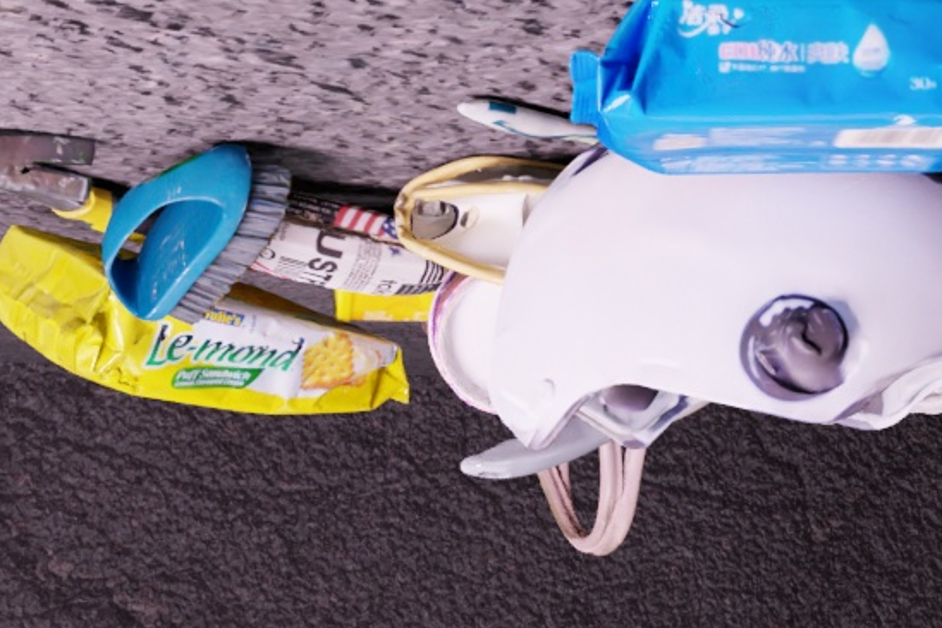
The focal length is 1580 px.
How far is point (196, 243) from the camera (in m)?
0.790
